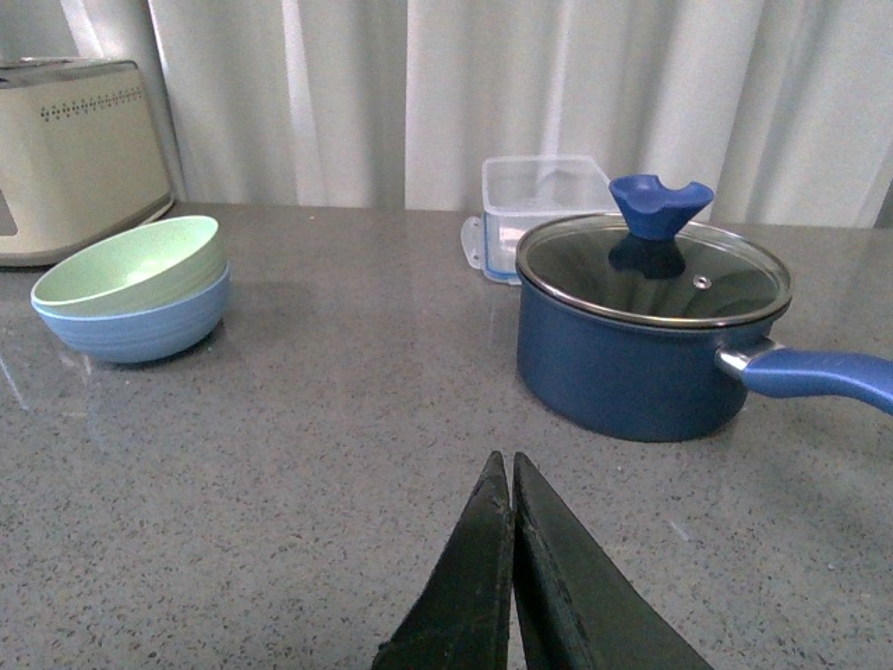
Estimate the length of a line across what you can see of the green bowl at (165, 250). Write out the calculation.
True size: about 13.5 cm
Edges: (33, 298), (222, 246)
Size in the image = sqrt((222 - 33)^2 + (298 - 246)^2) = 196 px
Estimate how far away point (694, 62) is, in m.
0.622
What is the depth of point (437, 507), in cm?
30.5
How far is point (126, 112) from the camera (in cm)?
65.4
